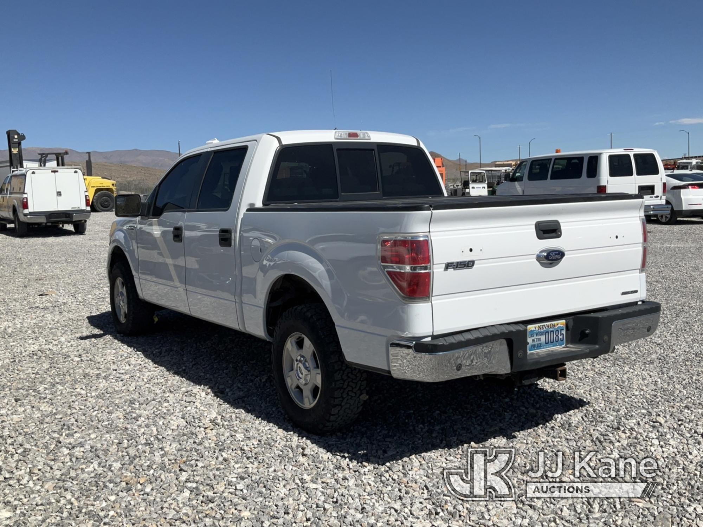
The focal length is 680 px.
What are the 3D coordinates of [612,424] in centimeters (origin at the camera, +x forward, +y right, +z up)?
(448, 173, -107)

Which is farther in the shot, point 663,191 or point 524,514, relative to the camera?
point 663,191

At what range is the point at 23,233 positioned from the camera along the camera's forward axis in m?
23.3

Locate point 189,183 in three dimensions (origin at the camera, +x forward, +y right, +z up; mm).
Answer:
(6059, -1452, 716)

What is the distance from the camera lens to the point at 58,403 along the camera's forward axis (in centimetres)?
519

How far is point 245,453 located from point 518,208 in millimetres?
2207

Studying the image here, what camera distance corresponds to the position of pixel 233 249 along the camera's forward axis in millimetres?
5055

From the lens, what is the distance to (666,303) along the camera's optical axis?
340 inches

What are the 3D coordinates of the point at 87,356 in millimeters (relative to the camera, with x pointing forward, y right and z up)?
(6590, -2572, -909)

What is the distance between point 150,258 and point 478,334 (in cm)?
391

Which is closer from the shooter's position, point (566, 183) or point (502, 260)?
point (502, 260)

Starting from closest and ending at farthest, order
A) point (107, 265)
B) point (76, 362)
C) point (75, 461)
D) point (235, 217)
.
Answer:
point (75, 461), point (235, 217), point (76, 362), point (107, 265)

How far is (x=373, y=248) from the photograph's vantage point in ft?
12.2

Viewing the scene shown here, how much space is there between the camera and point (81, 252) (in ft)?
57.6

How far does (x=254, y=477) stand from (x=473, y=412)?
1.72 meters

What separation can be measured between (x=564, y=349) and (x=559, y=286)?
1.26 feet

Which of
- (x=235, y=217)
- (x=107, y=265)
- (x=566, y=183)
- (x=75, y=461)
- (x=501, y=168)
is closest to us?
(x=75, y=461)

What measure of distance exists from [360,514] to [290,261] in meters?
1.67

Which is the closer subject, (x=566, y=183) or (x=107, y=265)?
(x=107, y=265)

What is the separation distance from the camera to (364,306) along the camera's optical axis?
3840 millimetres

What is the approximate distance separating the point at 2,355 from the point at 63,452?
10.1ft

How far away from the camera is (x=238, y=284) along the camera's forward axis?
5.05 m

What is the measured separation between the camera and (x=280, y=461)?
13.2 feet
